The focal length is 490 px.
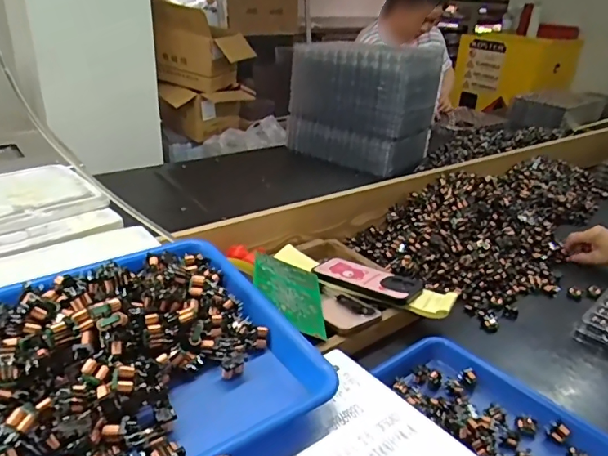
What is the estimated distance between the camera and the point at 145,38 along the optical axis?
1.851 metres

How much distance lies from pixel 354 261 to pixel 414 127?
602 millimetres

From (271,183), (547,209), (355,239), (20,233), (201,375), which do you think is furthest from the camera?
(271,183)

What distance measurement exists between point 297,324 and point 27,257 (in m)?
0.326

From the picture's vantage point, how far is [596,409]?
2.012ft

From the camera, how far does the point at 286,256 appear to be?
33.47 inches

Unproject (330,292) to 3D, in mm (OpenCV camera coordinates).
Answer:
(40, 96, 740)

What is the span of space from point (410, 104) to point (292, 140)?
38.0 cm

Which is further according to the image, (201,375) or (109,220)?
(109,220)

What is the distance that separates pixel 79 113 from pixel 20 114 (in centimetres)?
19.2

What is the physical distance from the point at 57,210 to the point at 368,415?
53.1 centimetres

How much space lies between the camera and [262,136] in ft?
6.773

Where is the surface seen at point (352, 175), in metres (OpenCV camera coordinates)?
(0.134, -0.145, 1.354)

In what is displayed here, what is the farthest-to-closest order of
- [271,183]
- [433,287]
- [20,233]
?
[271,183] > [433,287] > [20,233]

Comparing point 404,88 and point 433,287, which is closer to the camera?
point 433,287

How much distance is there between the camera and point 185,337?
42.4 centimetres

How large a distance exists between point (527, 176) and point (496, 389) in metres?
0.752

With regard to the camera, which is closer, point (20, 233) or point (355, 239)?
point (20, 233)

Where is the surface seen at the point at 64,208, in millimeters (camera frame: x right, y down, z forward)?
(-341, -27, 703)

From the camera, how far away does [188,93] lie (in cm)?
203.8

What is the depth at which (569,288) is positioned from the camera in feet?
2.774

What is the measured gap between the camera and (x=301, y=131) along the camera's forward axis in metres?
1.438

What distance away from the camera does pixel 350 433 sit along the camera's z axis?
389 mm
